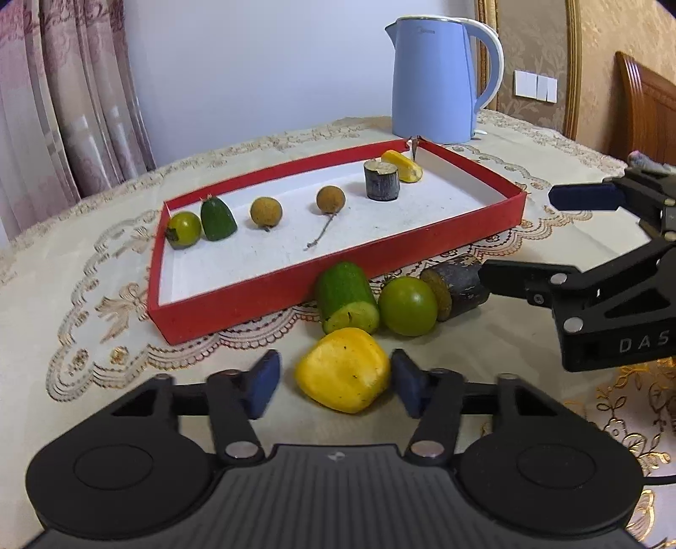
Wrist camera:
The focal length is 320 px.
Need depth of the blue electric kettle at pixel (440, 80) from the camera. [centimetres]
42.7 centimetres
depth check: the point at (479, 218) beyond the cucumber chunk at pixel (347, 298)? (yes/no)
Yes
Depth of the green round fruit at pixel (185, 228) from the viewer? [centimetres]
26.6 centimetres
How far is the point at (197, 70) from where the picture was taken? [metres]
0.937 metres
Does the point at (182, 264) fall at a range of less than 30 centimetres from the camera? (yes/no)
Yes
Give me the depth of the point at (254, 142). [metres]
0.567 metres
